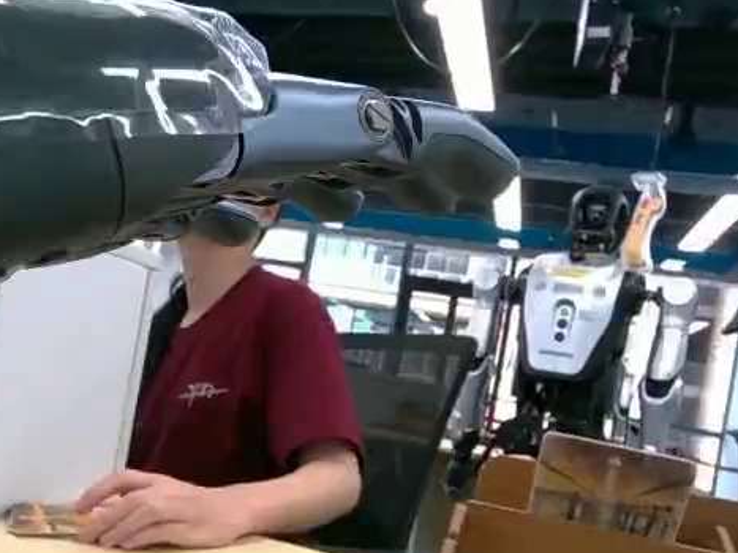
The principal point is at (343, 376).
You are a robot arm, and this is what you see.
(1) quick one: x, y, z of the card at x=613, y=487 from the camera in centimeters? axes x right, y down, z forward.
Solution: (9.8, 4.0, 24.3)
